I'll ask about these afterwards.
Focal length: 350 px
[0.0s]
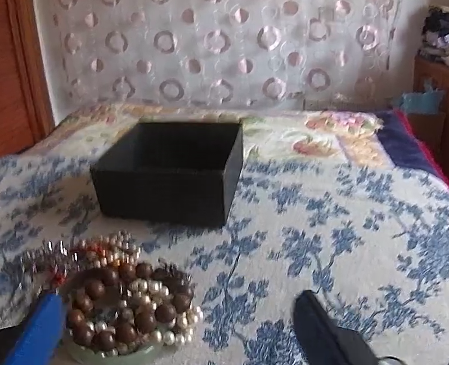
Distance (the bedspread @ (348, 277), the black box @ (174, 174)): 6.6 in
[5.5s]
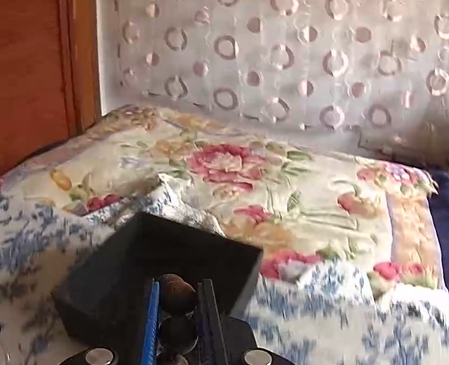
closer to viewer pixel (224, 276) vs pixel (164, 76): pixel (224, 276)
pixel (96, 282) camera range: 10.8 in
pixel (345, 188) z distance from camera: 43.4 in
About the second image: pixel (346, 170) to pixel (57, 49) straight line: 45.7 in
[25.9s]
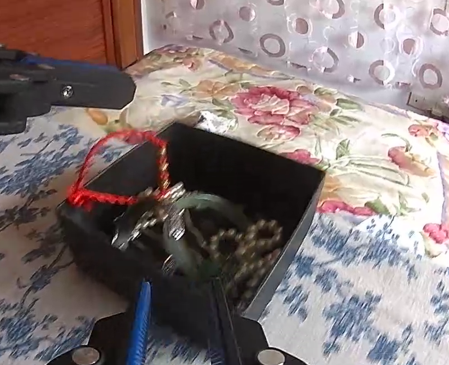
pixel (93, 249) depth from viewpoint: 7.3 in
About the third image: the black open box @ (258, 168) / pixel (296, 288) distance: 3.4 in
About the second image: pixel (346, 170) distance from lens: 47.3 in
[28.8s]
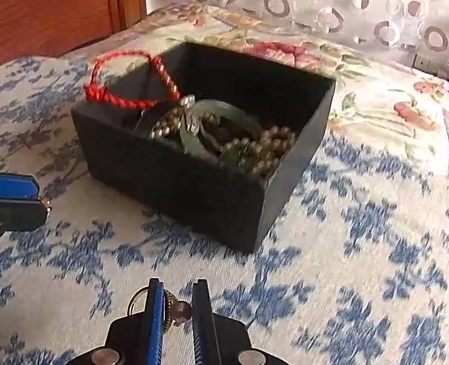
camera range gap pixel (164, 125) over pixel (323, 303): 2.7 in
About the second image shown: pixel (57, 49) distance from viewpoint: 45.0 in
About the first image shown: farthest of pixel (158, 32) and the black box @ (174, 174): pixel (158, 32)
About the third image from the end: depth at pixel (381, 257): 31.8 in
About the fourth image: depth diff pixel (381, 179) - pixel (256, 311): 2.9 in
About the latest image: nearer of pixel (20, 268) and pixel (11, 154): pixel (20, 268)
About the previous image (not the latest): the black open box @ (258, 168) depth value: 9.8 in
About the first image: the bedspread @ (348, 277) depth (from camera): 10.0 in
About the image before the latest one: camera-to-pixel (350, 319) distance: 8.0 in
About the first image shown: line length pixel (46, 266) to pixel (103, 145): 40.4 in
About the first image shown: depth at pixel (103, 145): 48.3 in
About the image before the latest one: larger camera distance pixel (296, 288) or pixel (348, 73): pixel (348, 73)
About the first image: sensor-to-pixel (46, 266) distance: 10.5 in
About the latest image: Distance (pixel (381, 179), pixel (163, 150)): 6.5 in
